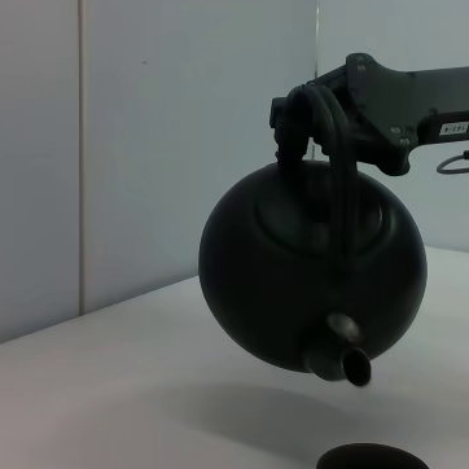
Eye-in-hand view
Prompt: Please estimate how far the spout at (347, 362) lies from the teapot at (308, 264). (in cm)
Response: 5.1 cm.

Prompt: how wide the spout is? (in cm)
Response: 1.6 cm.

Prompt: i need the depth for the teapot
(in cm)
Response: 39.1 cm.

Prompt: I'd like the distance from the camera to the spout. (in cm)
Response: 36.8 cm.

